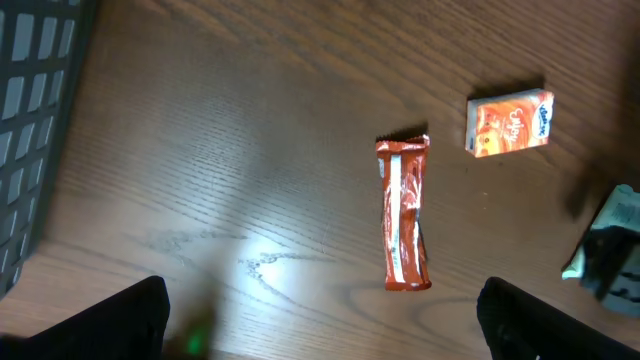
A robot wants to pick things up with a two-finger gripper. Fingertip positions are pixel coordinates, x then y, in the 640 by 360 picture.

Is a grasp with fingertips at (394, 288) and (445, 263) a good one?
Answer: No

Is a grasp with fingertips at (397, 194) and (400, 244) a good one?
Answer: No

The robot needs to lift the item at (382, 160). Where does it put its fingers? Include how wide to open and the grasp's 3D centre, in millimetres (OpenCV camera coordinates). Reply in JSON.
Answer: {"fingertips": [[372, 220], [424, 212]], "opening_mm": 58, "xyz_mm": [82, 38, 351]}

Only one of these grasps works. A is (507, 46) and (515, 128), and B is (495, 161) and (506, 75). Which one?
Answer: B

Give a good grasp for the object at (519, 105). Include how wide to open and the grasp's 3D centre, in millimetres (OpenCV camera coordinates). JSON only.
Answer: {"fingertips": [[499, 83], [499, 154]], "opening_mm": 72, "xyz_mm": [176, -60, 321]}

